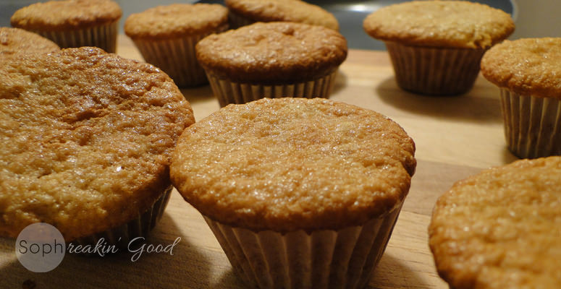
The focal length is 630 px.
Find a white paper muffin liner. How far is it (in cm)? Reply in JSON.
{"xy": [268, 91], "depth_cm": 30.7}
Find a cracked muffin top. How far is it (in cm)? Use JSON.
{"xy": [294, 165], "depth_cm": 20.8}
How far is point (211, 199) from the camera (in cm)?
20.2
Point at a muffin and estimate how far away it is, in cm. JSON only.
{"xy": [271, 61], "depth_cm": 30.0}
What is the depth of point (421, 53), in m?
0.34
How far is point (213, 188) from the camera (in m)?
0.20
